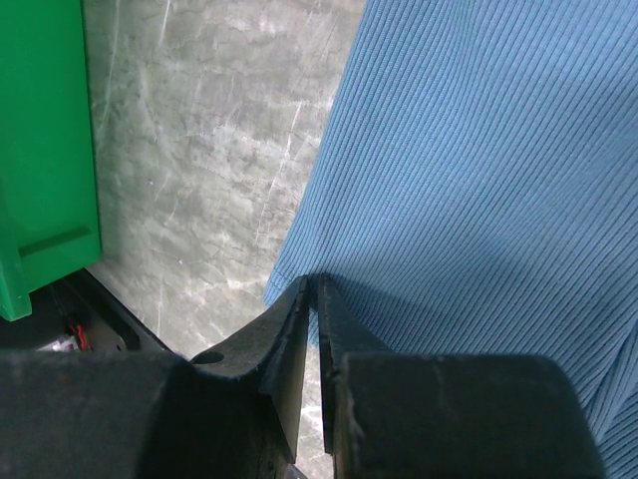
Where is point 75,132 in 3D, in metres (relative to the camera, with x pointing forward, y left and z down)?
(0.205, 0.133, -0.056)

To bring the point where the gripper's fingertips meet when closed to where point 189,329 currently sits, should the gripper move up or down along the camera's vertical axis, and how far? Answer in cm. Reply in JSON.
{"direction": "down", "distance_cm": 3.7}

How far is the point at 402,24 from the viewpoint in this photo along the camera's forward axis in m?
0.103

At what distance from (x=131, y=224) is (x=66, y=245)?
0.043 metres

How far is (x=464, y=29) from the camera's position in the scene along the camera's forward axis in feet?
0.314

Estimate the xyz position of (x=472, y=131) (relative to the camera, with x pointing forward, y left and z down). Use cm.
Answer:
(10.3, -3.8, -2.8)

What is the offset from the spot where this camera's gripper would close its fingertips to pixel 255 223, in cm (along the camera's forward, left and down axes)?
(1.6, 2.5, -2.5)

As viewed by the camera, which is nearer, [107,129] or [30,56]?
[30,56]

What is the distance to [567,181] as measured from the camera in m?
0.095

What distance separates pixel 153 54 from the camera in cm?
16.5

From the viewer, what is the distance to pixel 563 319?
106 mm

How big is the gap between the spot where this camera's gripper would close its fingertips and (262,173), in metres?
0.048

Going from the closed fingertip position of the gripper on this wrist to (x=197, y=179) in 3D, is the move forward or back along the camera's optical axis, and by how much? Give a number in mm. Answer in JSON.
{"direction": "forward", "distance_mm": 28}

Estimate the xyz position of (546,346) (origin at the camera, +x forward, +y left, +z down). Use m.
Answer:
(0.111, -0.063, 0.031)

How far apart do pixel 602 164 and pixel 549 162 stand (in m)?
0.011

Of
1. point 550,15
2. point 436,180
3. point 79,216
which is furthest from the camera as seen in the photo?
point 79,216

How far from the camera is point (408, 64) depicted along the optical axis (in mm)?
106

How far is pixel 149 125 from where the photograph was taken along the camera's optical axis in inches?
7.27

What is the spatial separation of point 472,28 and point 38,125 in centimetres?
19.6

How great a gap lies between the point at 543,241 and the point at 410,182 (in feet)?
0.129

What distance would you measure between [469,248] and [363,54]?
2.50 inches

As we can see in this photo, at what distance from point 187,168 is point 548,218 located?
0.147 m

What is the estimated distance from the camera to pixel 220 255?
0.615 feet

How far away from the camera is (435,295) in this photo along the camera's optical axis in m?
0.124

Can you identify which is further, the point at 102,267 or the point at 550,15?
the point at 102,267

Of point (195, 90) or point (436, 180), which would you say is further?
point (195, 90)

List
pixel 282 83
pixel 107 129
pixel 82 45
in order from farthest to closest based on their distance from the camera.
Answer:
1. pixel 107 129
2. pixel 82 45
3. pixel 282 83
